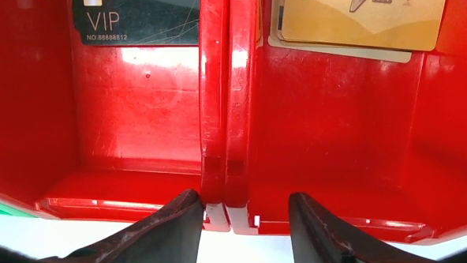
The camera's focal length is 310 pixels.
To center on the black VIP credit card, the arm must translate left.
